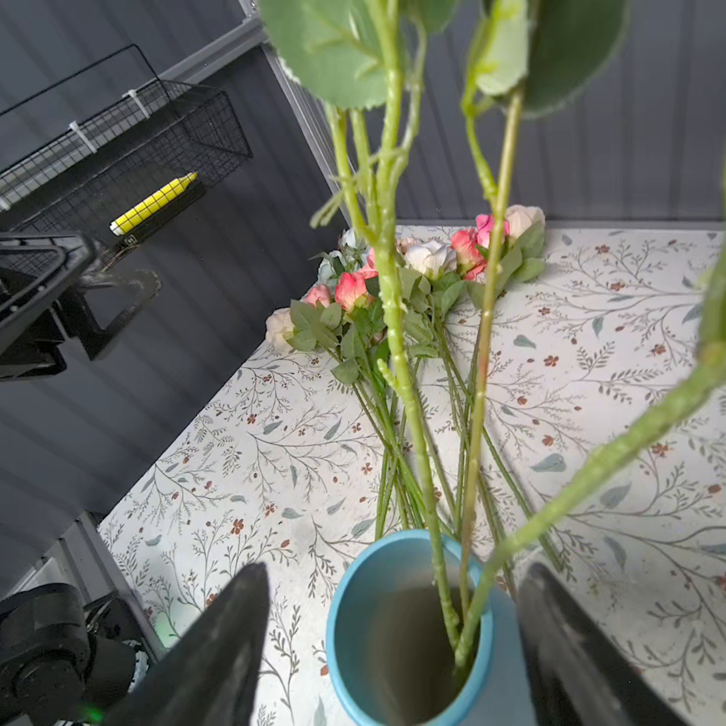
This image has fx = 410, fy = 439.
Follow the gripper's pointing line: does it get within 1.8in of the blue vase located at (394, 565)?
no
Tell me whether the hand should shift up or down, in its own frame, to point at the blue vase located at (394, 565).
down
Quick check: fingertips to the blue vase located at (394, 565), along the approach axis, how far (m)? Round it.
0.07
